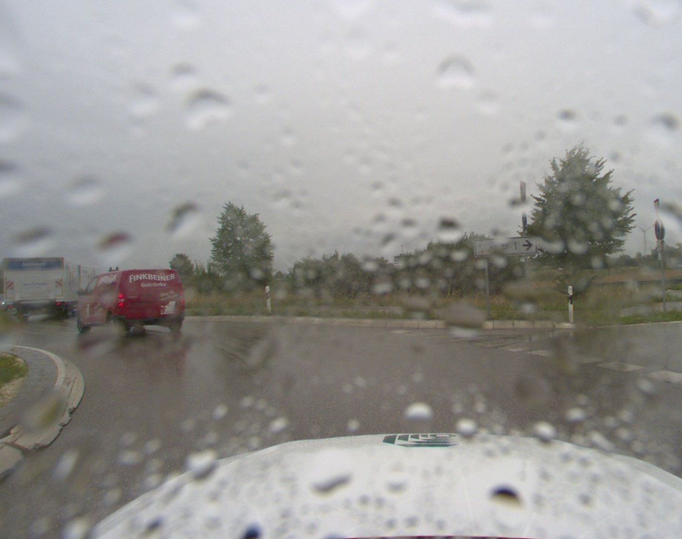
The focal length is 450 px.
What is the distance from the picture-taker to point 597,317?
11.1 meters

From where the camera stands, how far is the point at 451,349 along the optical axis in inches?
325

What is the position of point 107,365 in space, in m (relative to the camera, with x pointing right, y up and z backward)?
(-4.05, -1.69, -8.85)

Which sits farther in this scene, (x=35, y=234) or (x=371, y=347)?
(x=35, y=234)

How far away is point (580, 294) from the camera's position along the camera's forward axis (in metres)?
16.7

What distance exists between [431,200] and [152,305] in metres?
8.40

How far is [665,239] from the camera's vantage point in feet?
39.2

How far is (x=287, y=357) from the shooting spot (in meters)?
8.49

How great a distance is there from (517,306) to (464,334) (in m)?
6.18

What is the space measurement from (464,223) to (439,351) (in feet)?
17.1

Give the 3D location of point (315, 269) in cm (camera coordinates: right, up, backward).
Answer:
(-129, 0, -2694)

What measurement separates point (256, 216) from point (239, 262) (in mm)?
3308

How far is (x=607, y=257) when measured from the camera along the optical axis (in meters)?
18.1

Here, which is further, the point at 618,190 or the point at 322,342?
the point at 618,190

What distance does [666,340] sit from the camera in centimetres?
782

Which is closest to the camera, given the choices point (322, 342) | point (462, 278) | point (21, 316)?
point (322, 342)

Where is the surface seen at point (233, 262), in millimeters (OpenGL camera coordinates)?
(-6206, 451, -28526)

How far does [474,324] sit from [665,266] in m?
6.50

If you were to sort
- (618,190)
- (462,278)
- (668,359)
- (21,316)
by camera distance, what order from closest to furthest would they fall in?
(668,359) < (618,190) < (462,278) < (21,316)

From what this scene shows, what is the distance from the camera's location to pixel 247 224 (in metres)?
29.8

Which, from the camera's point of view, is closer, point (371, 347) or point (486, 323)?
point (371, 347)

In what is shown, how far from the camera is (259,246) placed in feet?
96.6

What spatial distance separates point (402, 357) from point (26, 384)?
527cm
